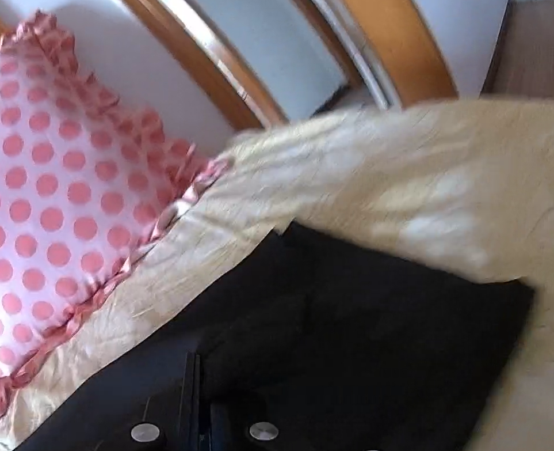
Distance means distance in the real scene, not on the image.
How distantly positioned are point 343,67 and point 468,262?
2.763 metres

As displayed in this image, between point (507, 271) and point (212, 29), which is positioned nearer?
point (507, 271)

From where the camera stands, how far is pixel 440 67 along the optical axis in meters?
1.247

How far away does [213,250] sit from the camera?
0.305 meters

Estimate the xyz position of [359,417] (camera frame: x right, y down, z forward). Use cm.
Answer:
(3.5, 7.2, 12.1)

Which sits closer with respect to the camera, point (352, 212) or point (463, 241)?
point (463, 241)

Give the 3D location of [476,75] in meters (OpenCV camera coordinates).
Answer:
(1.012, -0.755, 1.454)

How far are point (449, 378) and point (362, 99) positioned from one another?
8.293 ft

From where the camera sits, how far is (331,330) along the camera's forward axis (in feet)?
0.529

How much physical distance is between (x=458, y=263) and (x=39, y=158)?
1.378ft

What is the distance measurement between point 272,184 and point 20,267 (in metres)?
0.299

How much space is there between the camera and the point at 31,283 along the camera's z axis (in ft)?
1.106

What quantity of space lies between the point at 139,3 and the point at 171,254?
516 mm

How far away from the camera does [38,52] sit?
1.260ft

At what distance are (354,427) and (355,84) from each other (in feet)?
9.160

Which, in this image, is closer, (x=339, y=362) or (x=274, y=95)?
(x=339, y=362)

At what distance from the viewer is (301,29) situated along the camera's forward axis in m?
2.414

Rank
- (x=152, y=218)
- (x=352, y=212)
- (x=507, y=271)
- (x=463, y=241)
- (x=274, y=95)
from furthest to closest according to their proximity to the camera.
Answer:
(x=274, y=95)
(x=152, y=218)
(x=352, y=212)
(x=463, y=241)
(x=507, y=271)

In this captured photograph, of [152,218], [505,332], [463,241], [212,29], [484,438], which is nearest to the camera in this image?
[484,438]

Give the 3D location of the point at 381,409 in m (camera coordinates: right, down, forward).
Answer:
(0.043, 0.068, 0.120)

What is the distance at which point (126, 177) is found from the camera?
1.318 ft

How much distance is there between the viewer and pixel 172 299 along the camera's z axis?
28.3 centimetres

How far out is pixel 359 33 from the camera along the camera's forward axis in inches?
51.79
